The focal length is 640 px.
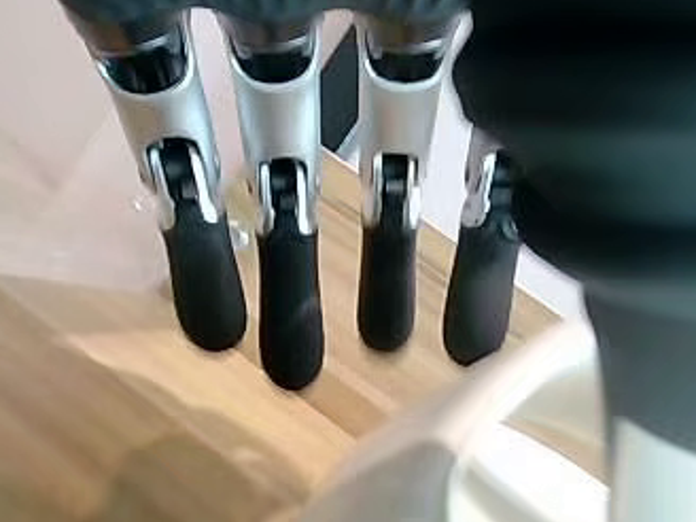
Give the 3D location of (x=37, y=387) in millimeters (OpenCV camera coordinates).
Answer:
(-47, 19, 93)

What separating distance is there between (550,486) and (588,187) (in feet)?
0.358

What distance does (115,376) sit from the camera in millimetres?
112

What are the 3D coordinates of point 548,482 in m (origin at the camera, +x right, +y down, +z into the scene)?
(0.048, 0.052, 0.148)

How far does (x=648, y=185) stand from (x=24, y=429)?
0.260 ft

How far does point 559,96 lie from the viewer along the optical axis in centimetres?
5.6

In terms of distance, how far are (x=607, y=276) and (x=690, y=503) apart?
31 millimetres

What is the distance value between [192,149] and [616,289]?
3.00 inches

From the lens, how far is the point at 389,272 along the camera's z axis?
0.441 feet

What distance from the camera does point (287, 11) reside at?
0.082 metres

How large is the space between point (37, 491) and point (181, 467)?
2.8 centimetres

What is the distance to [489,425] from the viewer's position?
0.368 ft

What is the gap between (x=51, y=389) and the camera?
95 mm

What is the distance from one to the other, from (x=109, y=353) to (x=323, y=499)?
0.178 feet

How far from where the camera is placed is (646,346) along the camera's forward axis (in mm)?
64

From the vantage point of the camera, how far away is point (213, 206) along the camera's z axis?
0.385ft

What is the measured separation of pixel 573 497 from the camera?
14.5 centimetres

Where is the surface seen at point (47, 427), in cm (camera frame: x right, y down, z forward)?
(-4.2, 2.3, 8.6)
